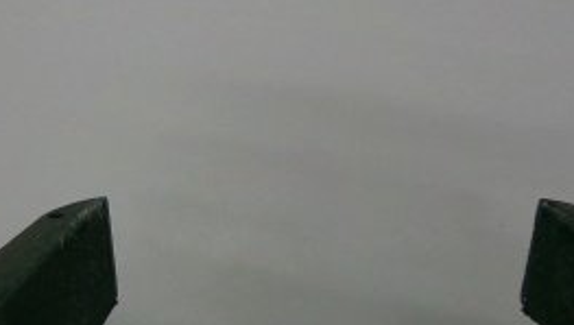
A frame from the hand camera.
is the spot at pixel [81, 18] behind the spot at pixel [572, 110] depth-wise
yep
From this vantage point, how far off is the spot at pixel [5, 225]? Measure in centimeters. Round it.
13cm
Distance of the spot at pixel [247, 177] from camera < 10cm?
nope
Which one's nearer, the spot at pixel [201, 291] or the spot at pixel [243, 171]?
the spot at pixel [201, 291]
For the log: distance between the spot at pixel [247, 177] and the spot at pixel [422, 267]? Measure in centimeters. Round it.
6cm
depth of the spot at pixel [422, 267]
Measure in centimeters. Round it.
13cm
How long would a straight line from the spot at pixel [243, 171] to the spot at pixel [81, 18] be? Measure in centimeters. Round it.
10cm
